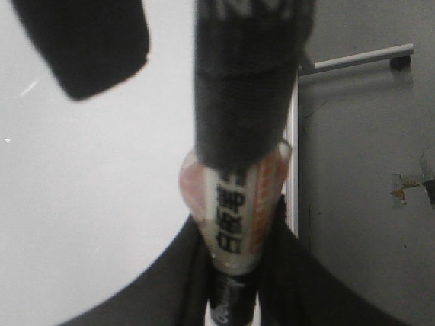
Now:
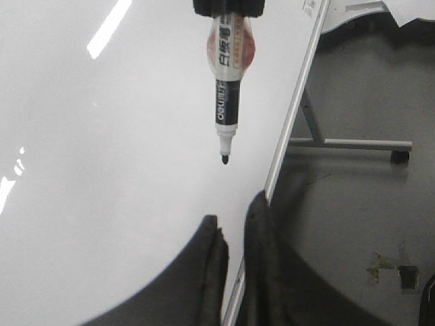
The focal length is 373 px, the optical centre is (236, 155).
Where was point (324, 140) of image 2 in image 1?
[314, 65]
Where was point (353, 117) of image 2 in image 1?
[338, 28]
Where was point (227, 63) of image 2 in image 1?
moved
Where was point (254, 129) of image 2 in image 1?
hidden
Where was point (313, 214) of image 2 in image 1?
[321, 148]
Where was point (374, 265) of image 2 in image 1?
[397, 187]
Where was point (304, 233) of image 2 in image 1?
[316, 171]
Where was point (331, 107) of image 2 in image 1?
[311, 23]
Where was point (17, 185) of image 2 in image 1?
out of view
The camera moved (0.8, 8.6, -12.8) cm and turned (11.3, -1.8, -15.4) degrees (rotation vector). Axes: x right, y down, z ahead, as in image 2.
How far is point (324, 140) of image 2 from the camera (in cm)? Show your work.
Match in image 1: (314, 65)
Lens distortion: small
Without the rotation = (314, 65) rotated by (-11.3, 1.8, 15.4) degrees = (336, 164)
Parallax in y = 164 − 140 = 24 px
Pixels from centre = 164 − 155 = 9 px
Depth = (focal length × move down − pixels from centre × move ahead) ÷ parallax = (373 × 8.6 − 9 × (-12.8)) ÷ 24 = (3207.8 − (-115.2)) ÷ 24 = 3323 ÷ 24 = 138.5 cm
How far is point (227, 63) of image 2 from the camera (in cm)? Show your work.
Match in image 1: it moved, so can't triangulate
Depth ≈ 20.4 cm
